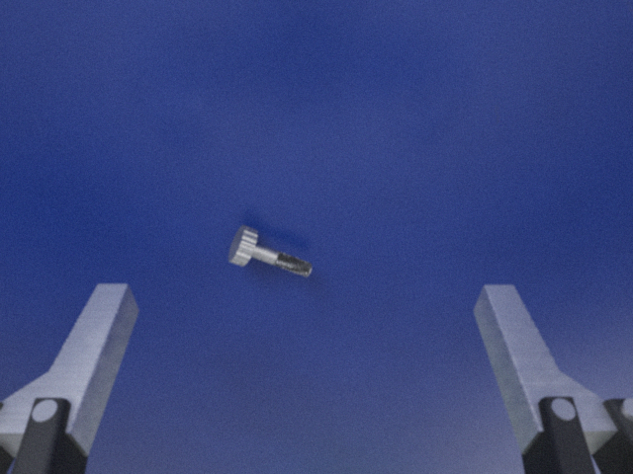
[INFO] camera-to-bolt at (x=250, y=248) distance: 16 centimetres
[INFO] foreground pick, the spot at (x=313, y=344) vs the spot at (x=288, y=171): the spot at (x=288, y=171)
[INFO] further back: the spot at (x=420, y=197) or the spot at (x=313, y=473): the spot at (x=313, y=473)
